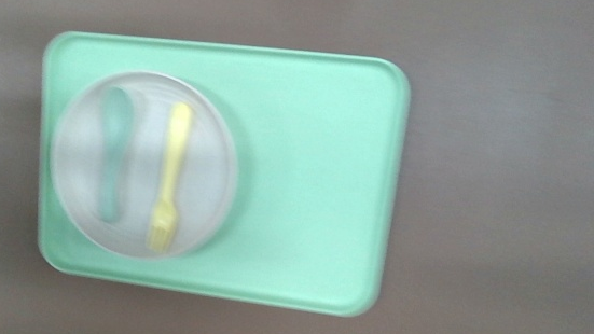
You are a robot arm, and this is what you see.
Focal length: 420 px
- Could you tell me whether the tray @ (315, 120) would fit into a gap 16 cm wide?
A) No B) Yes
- A) No
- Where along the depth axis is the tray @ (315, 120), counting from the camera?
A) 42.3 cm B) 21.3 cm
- A) 42.3 cm
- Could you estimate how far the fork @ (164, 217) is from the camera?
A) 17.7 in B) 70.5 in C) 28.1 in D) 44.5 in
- A) 17.7 in
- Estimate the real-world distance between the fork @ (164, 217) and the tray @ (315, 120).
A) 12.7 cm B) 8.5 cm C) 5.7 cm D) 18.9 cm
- D) 18.9 cm
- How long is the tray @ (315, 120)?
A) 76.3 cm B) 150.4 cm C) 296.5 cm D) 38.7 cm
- D) 38.7 cm
